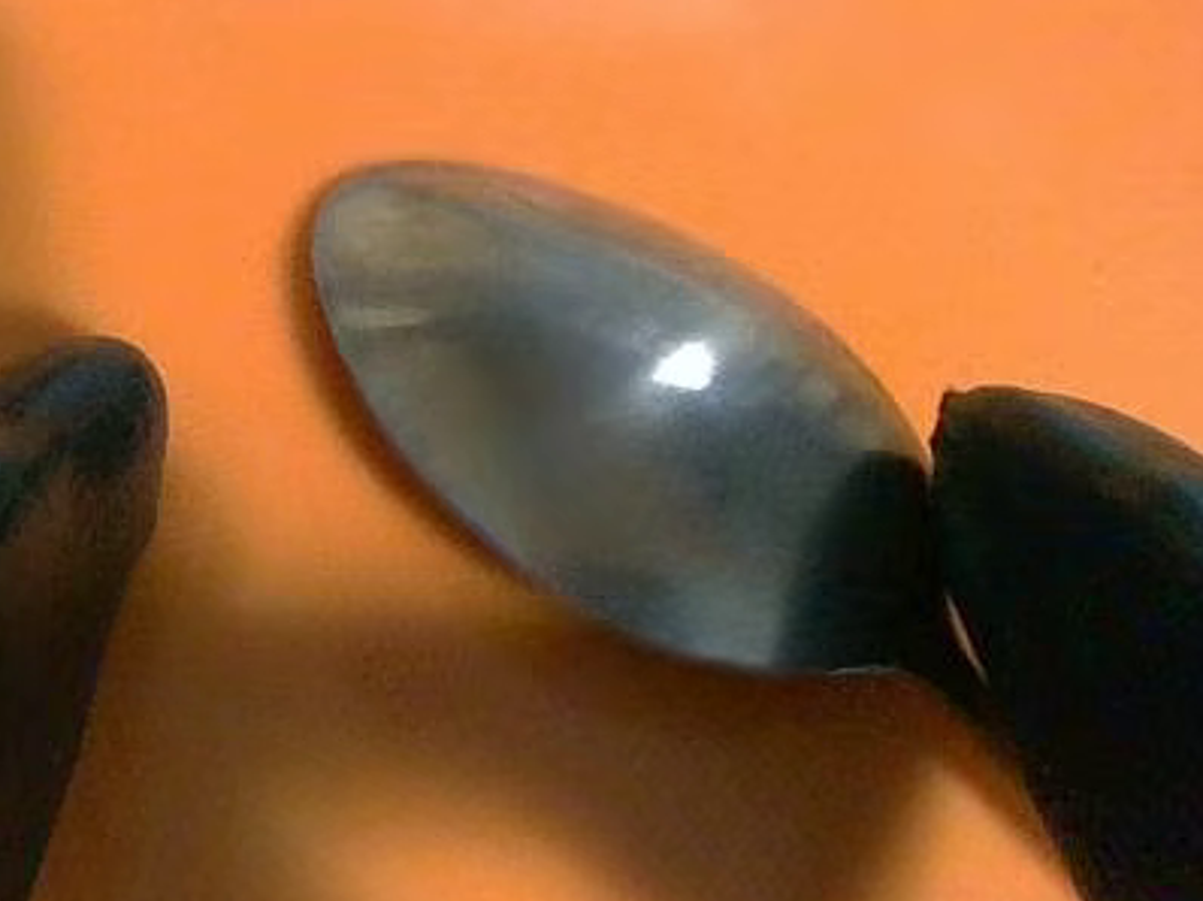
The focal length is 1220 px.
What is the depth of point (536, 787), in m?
0.090
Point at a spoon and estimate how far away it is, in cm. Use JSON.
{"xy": [621, 403], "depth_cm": 10.2}
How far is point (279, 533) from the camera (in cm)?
10.0
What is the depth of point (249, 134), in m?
0.125
